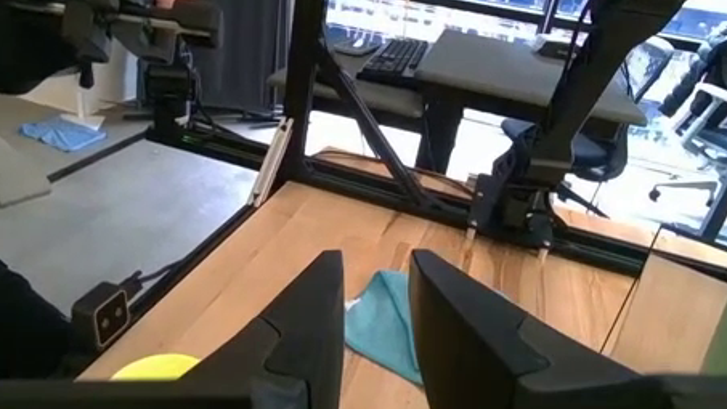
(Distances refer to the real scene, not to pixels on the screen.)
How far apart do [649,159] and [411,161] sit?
9.878 feet

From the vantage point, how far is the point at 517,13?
11.824 ft

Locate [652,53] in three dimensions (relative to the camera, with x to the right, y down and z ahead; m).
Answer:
(1.692, -0.889, 3.113)

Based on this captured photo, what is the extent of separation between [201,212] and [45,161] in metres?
0.891

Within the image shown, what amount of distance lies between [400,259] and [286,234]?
0.533 ft

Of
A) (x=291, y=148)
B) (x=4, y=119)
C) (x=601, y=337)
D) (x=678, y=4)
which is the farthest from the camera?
(x=4, y=119)

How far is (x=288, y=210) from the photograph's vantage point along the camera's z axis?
0.793 meters

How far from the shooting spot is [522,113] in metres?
1.058

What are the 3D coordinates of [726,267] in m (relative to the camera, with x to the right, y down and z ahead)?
(0.544, 0.093, 0.815)

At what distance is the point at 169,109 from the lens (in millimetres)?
901

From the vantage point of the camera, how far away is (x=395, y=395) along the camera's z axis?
0.518 metres

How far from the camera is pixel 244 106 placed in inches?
132.41

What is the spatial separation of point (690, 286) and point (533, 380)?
1.723ft

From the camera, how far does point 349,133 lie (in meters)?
1.119

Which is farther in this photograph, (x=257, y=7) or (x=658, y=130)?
(x=658, y=130)

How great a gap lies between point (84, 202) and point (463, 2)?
275.0cm

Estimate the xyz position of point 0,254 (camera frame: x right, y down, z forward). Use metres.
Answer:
(-1.336, 0.184, 1.841)

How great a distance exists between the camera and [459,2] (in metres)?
3.618

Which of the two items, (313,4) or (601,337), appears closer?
(601,337)

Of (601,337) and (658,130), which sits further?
(658,130)

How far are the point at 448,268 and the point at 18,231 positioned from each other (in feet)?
7.635

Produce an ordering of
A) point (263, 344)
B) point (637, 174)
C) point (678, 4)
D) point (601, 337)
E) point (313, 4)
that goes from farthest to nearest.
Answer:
point (637, 174)
point (313, 4)
point (601, 337)
point (678, 4)
point (263, 344)

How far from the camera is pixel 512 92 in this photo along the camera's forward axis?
3.478 feet
